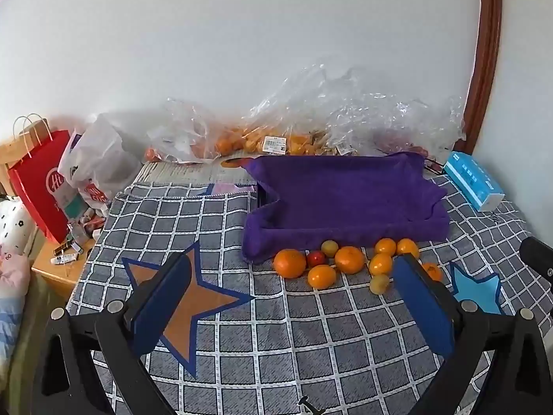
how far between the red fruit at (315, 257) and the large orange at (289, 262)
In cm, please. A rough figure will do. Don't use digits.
Four centimetres

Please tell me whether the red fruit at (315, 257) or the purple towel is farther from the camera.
The purple towel

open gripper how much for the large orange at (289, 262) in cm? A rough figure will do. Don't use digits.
Four centimetres

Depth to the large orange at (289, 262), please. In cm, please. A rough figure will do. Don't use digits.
Twenty-nine centimetres

